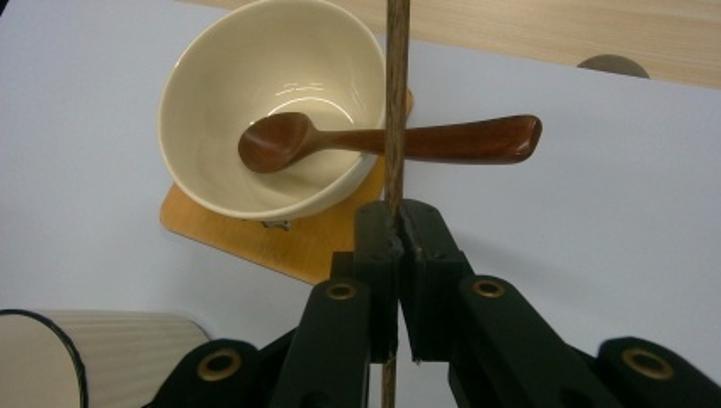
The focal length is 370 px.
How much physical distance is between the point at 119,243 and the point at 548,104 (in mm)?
298

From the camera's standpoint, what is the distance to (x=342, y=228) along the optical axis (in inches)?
8.83

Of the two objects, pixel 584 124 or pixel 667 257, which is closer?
pixel 667 257

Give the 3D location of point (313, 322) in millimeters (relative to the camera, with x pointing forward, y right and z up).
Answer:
(64, -8, -20)

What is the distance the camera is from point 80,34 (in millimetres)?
316

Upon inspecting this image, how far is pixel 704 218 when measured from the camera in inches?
7.66

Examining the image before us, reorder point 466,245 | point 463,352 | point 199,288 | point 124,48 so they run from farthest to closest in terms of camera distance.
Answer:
point 124,48 > point 199,288 > point 466,245 > point 463,352

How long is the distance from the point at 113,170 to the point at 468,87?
0.261m

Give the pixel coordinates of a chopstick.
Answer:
(393, 102)

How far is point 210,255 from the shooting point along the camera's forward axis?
24.0 cm

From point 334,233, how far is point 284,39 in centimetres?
11.5

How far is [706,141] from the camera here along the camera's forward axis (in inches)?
8.03

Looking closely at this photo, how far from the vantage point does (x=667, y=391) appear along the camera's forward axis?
5.1 cm

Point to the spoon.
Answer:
(380, 138)

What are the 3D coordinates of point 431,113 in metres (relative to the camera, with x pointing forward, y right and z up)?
(0.238, 0.046, 0.060)

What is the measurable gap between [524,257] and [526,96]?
10.1 centimetres

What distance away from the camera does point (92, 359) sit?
0.140 meters

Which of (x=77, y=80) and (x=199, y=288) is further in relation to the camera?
(x=77, y=80)

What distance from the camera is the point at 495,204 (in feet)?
0.707
